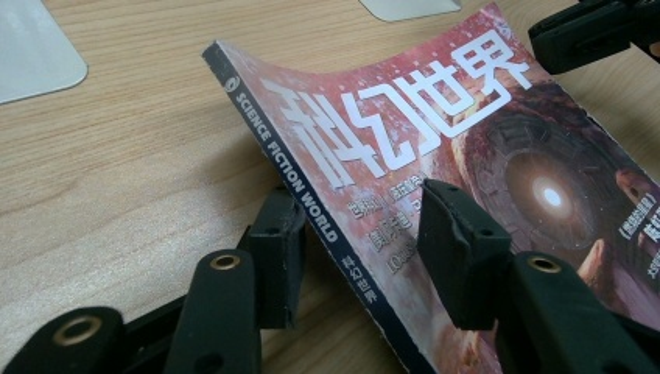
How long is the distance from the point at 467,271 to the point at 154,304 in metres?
0.081

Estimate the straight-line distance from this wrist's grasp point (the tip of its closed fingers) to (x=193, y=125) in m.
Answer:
0.068

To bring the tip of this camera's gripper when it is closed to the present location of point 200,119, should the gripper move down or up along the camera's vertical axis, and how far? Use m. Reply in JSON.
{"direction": "up", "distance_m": 0.033}

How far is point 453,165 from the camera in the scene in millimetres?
138

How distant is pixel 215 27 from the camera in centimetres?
15.6

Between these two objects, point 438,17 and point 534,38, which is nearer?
point 534,38

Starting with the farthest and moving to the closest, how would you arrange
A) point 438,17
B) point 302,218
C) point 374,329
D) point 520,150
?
point 438,17, point 520,150, point 374,329, point 302,218

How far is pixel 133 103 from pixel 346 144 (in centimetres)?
7.8

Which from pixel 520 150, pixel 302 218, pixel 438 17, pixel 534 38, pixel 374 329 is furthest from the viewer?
pixel 438 17

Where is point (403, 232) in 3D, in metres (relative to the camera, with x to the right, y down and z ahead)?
(0.022, 0.014, 0.102)

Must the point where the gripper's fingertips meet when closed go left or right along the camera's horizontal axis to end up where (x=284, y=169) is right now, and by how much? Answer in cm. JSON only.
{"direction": "left", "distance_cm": 2.1}

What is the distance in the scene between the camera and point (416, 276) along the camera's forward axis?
96 millimetres

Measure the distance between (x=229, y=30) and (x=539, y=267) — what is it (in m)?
0.155

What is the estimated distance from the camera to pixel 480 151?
0.152 m

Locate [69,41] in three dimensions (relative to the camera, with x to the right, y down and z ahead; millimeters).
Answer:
(-98, -55, 126)

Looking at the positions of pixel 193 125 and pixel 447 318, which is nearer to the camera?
pixel 447 318

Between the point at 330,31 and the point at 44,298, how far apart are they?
0.165 meters

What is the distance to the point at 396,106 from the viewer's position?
0.485ft

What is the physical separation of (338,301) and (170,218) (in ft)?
0.193

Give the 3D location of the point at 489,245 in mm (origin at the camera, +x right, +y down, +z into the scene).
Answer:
(33, 12, 70)

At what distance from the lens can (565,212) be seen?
14.5 centimetres

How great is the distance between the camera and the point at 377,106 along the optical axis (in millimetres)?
141

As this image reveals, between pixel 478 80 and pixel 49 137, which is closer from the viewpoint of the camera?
pixel 49 137

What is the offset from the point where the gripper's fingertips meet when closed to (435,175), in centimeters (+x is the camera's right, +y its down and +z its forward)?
(3.0, -1.2, 1.5)

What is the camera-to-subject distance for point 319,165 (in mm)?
96

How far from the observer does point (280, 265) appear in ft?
0.229
